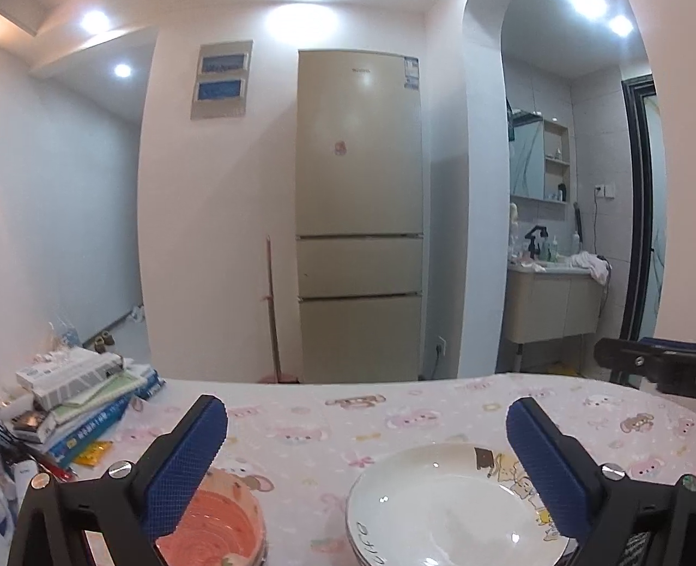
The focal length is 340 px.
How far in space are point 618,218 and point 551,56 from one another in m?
1.246

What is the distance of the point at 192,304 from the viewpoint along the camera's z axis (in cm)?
173.3

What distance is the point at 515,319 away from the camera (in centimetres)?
163.5

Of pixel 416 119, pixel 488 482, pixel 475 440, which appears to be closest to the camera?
pixel 488 482

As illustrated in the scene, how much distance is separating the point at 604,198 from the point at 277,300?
7.288ft

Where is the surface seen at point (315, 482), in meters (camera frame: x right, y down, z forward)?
(-0.040, 0.228, 0.334)

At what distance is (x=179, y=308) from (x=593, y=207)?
278.4 centimetres

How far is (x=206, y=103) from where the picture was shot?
1.569m

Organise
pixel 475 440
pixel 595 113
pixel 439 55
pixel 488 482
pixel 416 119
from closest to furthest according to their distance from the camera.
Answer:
pixel 488 482
pixel 475 440
pixel 416 119
pixel 439 55
pixel 595 113

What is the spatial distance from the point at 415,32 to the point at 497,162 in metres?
1.084

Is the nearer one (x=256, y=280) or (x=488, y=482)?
(x=488, y=482)

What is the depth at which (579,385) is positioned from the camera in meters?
0.521

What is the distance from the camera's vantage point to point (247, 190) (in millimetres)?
1687

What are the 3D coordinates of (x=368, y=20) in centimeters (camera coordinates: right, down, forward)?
(10.0, -164.0, 160.9)

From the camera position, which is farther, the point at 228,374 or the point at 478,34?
the point at 228,374

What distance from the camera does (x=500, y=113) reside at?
4.591 feet

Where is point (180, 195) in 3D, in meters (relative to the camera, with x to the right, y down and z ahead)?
(-0.921, -0.488, 1.635)

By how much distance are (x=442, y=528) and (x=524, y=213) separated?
2.146 meters

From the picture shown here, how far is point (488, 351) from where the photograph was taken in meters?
1.604

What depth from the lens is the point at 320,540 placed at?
9.74 inches

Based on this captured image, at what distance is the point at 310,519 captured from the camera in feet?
0.905

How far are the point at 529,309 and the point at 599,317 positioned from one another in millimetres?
828
